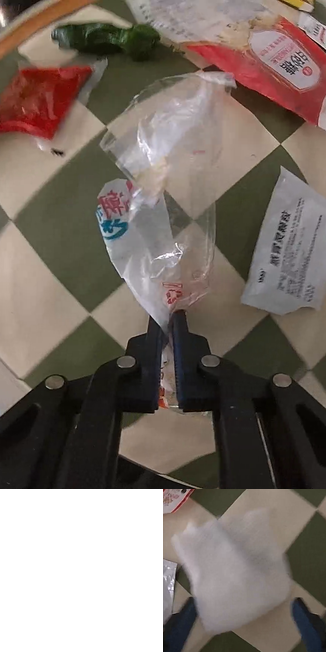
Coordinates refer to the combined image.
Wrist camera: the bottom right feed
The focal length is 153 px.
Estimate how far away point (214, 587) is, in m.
0.126
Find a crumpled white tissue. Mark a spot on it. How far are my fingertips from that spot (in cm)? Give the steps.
Where the fingertips would meet: pixel (246, 600), depth ≈ 12.9 cm
Crumpled white tissue: pixel (235, 569), depth ≈ 12.9 cm
Ahead = object depth - fingertip depth = 12.9 - 12.9 = 0.0 cm
Right of the fingertips ≈ -0.9 cm
Down from the fingertips ≈ -2.7 cm
Distance = √(ahead² + right² + down²) = √(0.0² + (-0.9)² + (-2.7)²) = 2.8 cm
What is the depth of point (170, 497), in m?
0.146
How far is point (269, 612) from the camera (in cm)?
13.5
